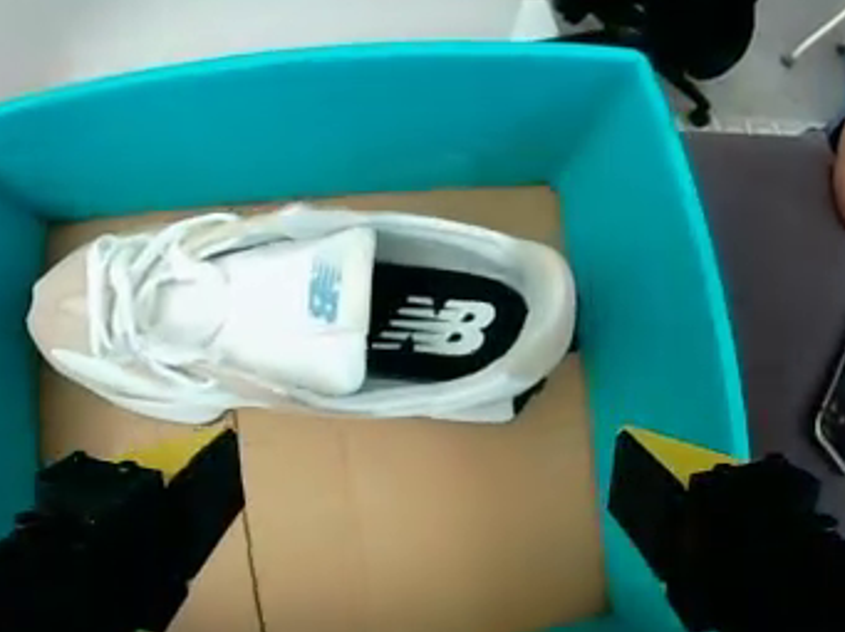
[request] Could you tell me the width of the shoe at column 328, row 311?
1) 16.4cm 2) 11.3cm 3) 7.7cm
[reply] 3
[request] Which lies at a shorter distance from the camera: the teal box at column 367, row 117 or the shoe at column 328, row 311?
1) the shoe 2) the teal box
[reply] 1
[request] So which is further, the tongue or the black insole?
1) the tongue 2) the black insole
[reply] 2
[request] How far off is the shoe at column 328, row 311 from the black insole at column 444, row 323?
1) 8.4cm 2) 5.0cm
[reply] 1
